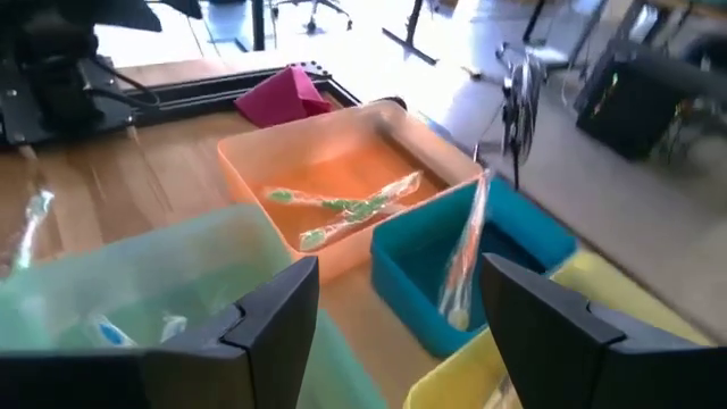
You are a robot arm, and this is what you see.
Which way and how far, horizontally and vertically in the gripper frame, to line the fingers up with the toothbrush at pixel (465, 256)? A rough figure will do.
83 mm right, 123 mm down
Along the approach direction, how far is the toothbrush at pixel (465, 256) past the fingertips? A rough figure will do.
About 233 mm
